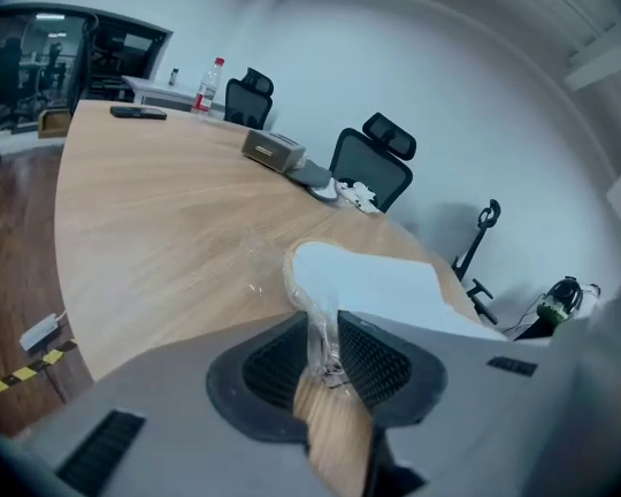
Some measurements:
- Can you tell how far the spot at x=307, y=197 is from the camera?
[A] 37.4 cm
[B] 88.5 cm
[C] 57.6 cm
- [A]
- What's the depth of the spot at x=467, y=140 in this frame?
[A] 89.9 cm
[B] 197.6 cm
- [A]
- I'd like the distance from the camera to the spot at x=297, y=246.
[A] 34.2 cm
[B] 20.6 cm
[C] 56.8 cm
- [B]
